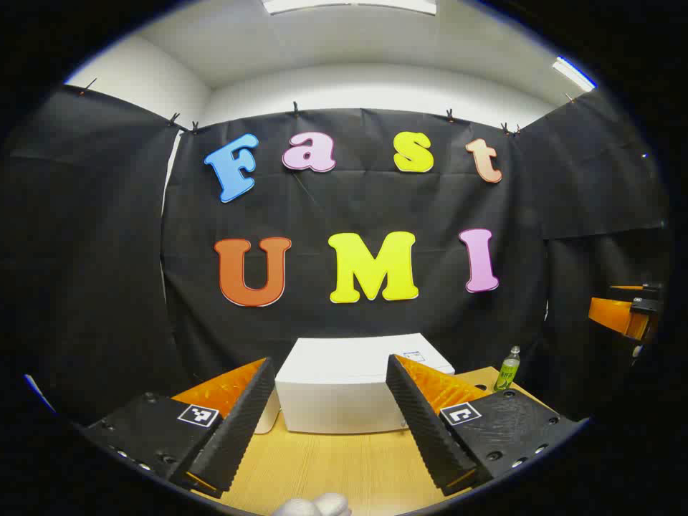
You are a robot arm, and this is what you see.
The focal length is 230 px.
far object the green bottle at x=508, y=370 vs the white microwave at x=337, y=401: The green bottle
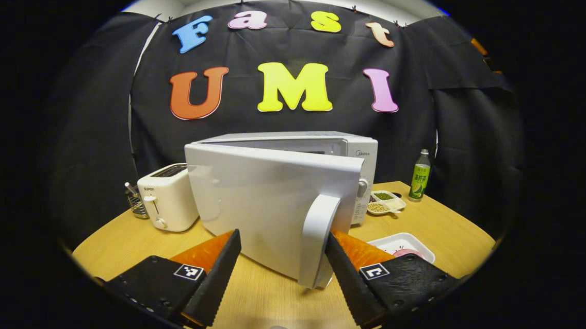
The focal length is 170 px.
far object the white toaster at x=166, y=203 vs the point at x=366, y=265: The white toaster at x=166, y=203
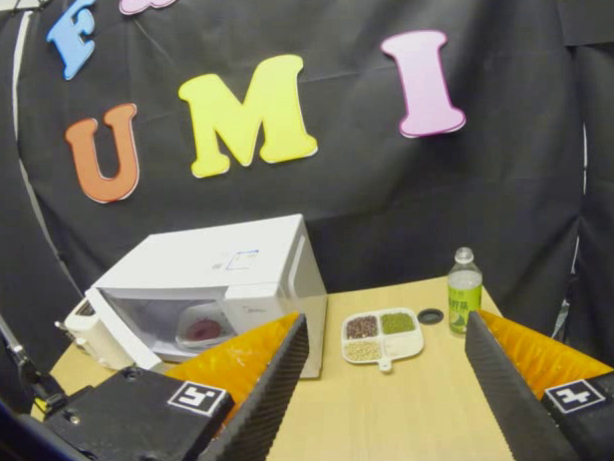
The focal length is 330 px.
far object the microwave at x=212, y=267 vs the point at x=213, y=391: The microwave at x=212, y=267
